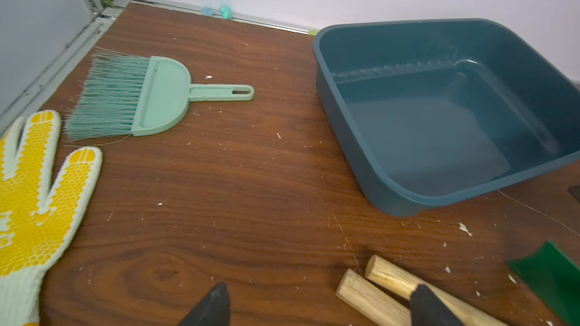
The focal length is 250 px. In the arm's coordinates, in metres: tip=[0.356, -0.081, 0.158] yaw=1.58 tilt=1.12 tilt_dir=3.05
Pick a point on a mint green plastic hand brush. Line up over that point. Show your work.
Mint green plastic hand brush: at (149, 98)
Spot straight below the gripper: (285, 320)
Gap right in the image ≈ -0.178 m
Gap up in the image ≈ 0.209 m
Image right, in the arm's axes = (cos(yaw), sin(yaw)) = (cos(1.58), sin(1.58)) = (-0.009, 1.000)
Image up, in the arm's axes = (-sin(yaw), cos(yaw)) = (-1.000, -0.009)
Move = gap right × image right + gap up × image up = -0.178 × (-0.009, 1.000) + 0.209 × (-1.000, -0.009) = (-0.207, -0.180) m
New position = tip + move = (0.356, -0.081) + (-0.207, -0.180) = (0.149, -0.261) m
Length of the move = √((-0.207)² + (-0.180)²) = 0.274 m
Lined up already (within 0.02 m)? 0.274 ≥ 0.02, so no
